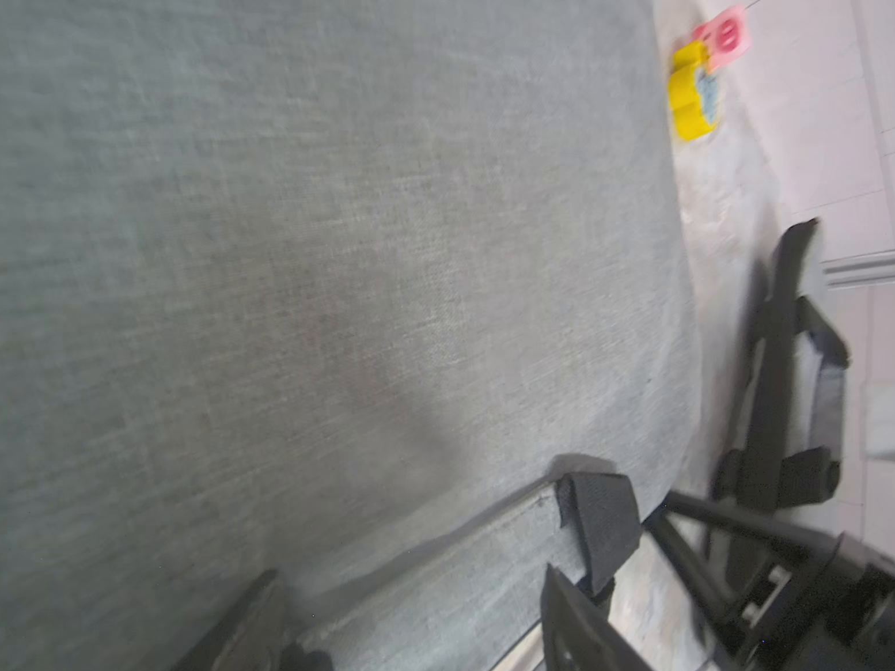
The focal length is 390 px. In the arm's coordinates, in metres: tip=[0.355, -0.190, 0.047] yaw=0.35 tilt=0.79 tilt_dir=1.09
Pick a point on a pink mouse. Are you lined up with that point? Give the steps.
Pink mouse: pixel (725, 37)
Going straight down, the gripper lands at: (383, 547)
Error right in the image ≈ 0.265 m
Error up in the image ≈ 0.259 m
Image right, in the arm's axes = (cos(yaw), sin(yaw)) = (cos(0.35), sin(0.35)) = (0.939, 0.343)
Image up, in the arm's axes = (-sin(yaw), cos(yaw)) = (-0.343, 0.939)
Move = error right × image right + error up × image up = 0.265 × (0.939, 0.343) + 0.259 × (-0.343, 0.939) = (0.160, 0.334) m
New position = tip + move = (0.355, -0.190) + (0.160, 0.334) = (0.515, 0.144) m
Length of the move = √(0.160² + 0.334²) = 0.370 m
Lined up (within 0.02 m)? 0.370 ≥ 0.02, so no
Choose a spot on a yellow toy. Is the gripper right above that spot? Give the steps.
Yellow toy: pixel (694, 90)
Going straight down, the gripper lands at: (383, 547)
Error right in the image ≈ 0.237 m
Error up in the image ≈ 0.219 m
Image right, in the arm's axes = (cos(yaw), sin(yaw)) = (cos(0.35), sin(0.35)) = (0.939, 0.343)
Image up, in the arm's axes = (-sin(yaw), cos(yaw)) = (-0.343, 0.939)
Move = error right × image right + error up × image up = 0.237 × (0.939, 0.343) + 0.219 × (-0.343, 0.939) = (0.147, 0.287) m
New position = tip + move = (0.355, -0.190) + (0.147, 0.287) = (0.502, 0.097) m
Length of the move = √(0.147² + 0.287²) = 0.322 m
Lined up (within 0.02 m)? 0.322 ≥ 0.02, so no
